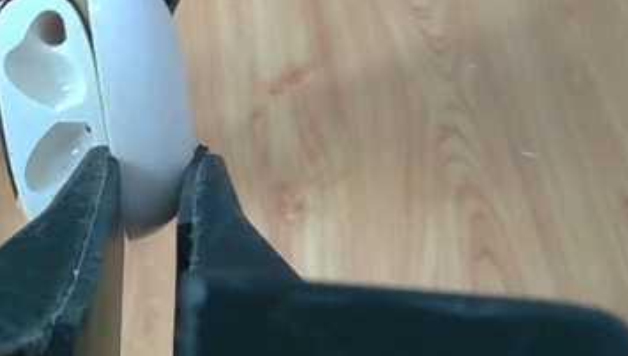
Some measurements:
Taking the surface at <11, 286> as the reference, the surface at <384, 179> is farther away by 366 mm.
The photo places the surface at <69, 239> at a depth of 94 mm.
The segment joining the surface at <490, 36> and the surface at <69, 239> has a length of 394 mm.
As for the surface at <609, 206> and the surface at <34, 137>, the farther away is the surface at <609, 206>.
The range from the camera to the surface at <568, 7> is 442 mm.
